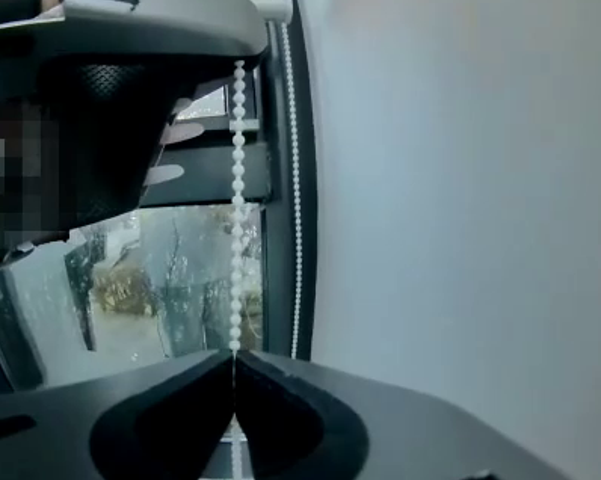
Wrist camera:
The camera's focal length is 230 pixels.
Tell me which of the spot at (295, 215) and the spot at (283, 375) is more distant from the lens. Answer in a sentence. -> Of the spot at (295, 215) and the spot at (283, 375), the more remote from the camera is the spot at (295, 215).
Which one is more in the foreground, the spot at (337, 200) or the spot at (260, 195)? Answer in a sentence. -> Of the spot at (337, 200) and the spot at (260, 195), the lower depth value goes to the spot at (337, 200).
Is the spot at (304, 64) farther from the camera than the spot at (218, 138), or is it the other way around? Answer in a sentence. -> Measured from the camera, the farther of the spot at (304, 64) and the spot at (218, 138) is the spot at (218, 138).
Please determine how far apart the spot at (260, 195) and the spot at (304, 64) are. (in millimetres) Answer in a sentence. -> distance from the spot at (260, 195) to the spot at (304, 64) is roughly 146 millimetres
In this picture, how far from the camera is the spot at (195, 366)? (in millimetres) Answer in a sentence. -> From the lens, the spot at (195, 366) is about 78 millimetres away.
How far apart, point to point, are the spot at (218, 138) and the spot at (283, 375)? (in millimetres) Answer in a sentence. -> The segment joining the spot at (218, 138) and the spot at (283, 375) has a length of 241 millimetres.
